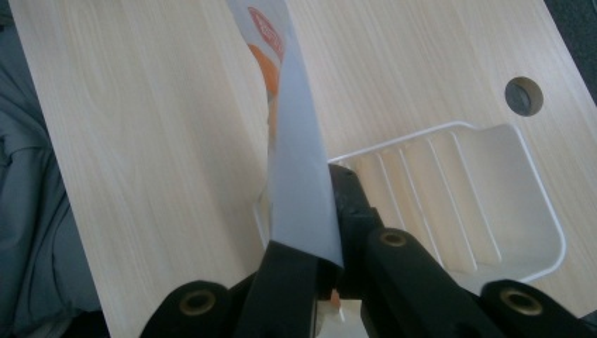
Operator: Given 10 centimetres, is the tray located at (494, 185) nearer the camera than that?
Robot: No
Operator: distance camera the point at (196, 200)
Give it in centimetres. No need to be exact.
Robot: Roughly 31 centimetres from the viewpoint.
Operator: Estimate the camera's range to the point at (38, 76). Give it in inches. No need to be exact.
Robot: Around 13 inches.
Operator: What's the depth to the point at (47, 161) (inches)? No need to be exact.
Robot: It's 14 inches away.
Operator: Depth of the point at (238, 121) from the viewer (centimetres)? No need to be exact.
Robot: Approximately 33 centimetres.
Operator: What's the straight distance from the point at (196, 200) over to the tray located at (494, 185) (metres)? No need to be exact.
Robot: I get 0.29 metres.
